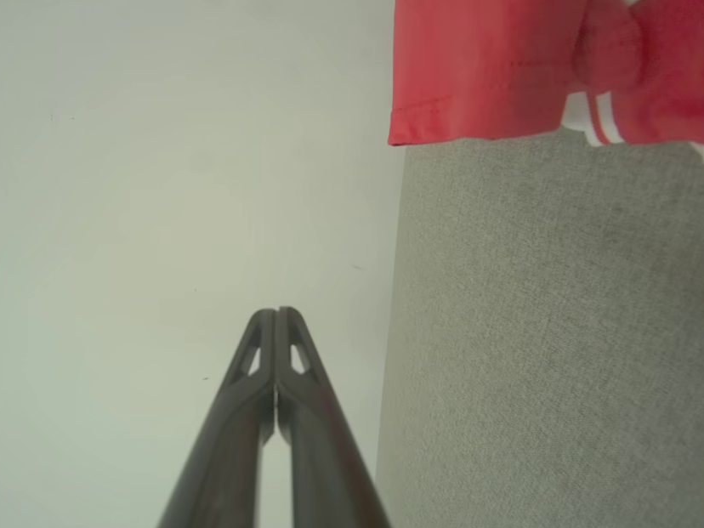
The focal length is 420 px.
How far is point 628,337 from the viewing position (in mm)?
169

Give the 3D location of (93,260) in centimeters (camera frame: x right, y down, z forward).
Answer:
(-36.7, -0.7, 55.4)

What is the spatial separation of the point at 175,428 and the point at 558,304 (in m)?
0.63

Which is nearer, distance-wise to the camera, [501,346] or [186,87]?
[501,346]

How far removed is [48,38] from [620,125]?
0.60 metres

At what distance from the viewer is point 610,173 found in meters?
0.18

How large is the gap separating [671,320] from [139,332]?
24.23 inches

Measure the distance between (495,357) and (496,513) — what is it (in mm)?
91

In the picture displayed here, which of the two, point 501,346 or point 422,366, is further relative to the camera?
point 422,366

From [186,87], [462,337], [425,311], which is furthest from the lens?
[186,87]

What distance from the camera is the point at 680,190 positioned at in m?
0.15

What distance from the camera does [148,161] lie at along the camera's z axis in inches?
20.98

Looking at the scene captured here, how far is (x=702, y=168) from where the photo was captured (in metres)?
0.15

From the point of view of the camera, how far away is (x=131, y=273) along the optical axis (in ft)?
1.85

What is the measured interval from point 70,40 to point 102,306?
34.4cm

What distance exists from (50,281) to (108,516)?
45.0 cm

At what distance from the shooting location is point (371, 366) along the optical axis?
0.65m

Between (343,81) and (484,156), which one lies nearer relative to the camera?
(484,156)

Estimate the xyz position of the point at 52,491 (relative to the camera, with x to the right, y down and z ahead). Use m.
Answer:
(-0.526, 0.399, 0.629)

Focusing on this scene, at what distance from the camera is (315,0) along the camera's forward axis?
51.5cm

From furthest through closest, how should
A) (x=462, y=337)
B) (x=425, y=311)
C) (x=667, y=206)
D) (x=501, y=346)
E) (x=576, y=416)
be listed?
1. (x=425, y=311)
2. (x=462, y=337)
3. (x=501, y=346)
4. (x=576, y=416)
5. (x=667, y=206)

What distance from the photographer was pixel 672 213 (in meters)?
0.16

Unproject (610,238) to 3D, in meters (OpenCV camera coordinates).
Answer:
(0.101, -0.009, 0.180)
